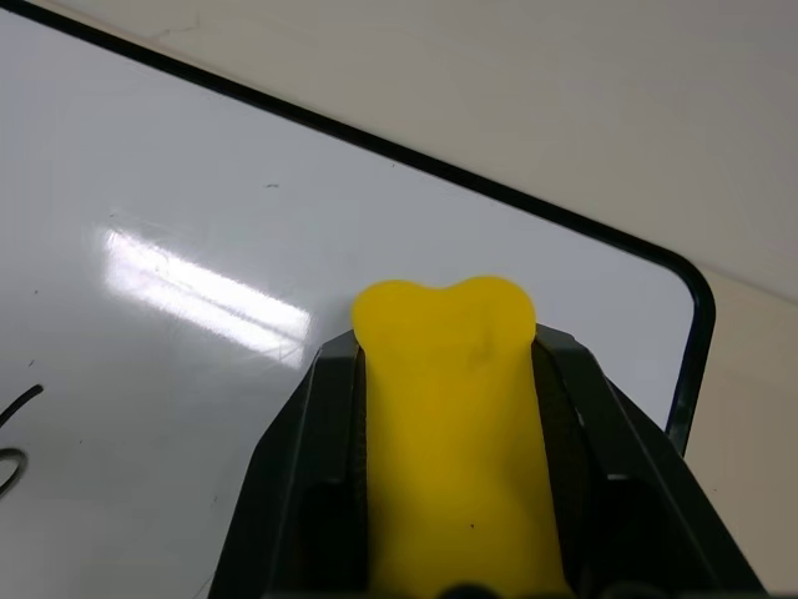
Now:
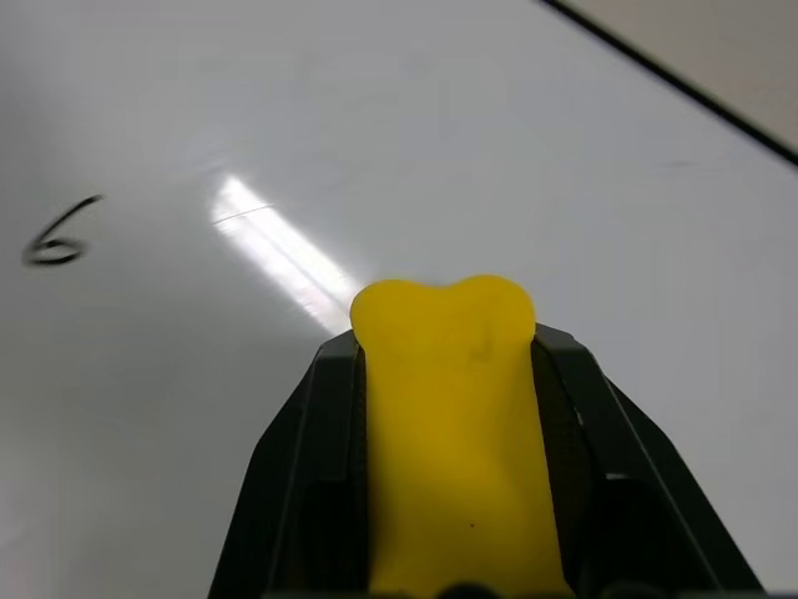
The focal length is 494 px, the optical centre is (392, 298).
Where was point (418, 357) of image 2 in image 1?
moved
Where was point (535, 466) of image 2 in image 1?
moved
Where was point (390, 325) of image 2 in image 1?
moved
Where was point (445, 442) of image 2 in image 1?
moved
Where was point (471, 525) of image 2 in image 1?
moved
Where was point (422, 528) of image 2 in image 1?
moved
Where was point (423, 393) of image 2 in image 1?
moved
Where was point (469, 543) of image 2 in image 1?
moved
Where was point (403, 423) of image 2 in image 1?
moved
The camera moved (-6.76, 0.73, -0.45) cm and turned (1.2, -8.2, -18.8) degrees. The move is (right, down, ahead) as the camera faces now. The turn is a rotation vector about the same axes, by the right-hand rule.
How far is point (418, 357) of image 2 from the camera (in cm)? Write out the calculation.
Same point in image 1: it moved, so can't triangulate
Estimated depth: about 8.8 cm
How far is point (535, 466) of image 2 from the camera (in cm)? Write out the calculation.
Same point in image 1: it moved, so can't triangulate
Estimated depth: about 7.8 cm
